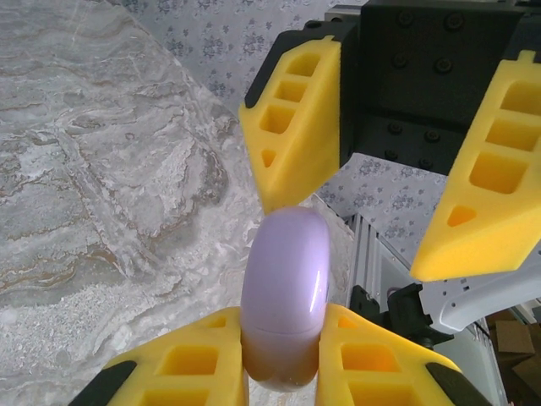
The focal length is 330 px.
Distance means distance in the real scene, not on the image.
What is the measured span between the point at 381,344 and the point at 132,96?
0.516m

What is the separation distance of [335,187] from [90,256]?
0.552m

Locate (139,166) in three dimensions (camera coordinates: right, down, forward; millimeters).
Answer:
(-177, -49, 434)

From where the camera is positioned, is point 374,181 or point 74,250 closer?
point 74,250

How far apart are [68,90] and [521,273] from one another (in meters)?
0.582

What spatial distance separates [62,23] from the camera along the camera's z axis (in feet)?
1.539

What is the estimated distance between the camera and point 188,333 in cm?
7.3

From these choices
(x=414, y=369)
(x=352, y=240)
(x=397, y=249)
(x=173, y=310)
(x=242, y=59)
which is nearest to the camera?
(x=414, y=369)

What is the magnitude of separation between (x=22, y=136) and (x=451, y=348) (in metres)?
0.876

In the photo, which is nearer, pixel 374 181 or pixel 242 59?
pixel 242 59

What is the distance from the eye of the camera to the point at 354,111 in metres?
0.151

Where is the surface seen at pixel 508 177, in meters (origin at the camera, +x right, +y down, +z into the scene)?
(0.060, -0.007, 0.085)

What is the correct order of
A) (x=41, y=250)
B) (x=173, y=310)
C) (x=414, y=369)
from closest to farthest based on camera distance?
(x=414, y=369), (x=41, y=250), (x=173, y=310)

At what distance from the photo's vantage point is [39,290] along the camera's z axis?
29.2 centimetres

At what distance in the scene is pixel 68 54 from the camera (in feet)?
1.468

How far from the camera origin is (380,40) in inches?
5.06

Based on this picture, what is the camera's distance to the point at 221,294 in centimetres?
41.9

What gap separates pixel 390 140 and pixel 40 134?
38.1 centimetres

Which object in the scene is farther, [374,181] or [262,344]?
[374,181]

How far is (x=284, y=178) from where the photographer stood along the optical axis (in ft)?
0.345

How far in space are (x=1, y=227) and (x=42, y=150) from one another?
99 millimetres

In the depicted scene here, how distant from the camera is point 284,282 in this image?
7.2 cm

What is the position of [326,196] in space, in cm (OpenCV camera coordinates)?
(12.4, -1.6, 79.1)
